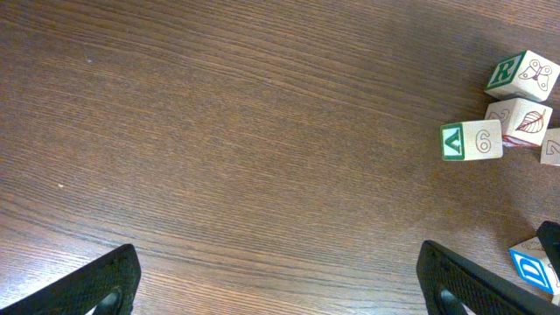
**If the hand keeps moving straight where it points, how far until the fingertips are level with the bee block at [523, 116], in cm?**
Roughly 14.0 centimeters.

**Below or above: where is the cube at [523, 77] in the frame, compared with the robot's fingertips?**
The cube at [523, 77] appears above the robot's fingertips in the frame.

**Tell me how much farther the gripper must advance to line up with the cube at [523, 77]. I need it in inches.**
6.1 inches.

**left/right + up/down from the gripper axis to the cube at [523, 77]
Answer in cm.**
It's 19.0 centimeters to the right and 3.2 centimeters up.

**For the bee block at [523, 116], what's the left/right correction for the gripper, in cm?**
18.9 centimeters to the right.

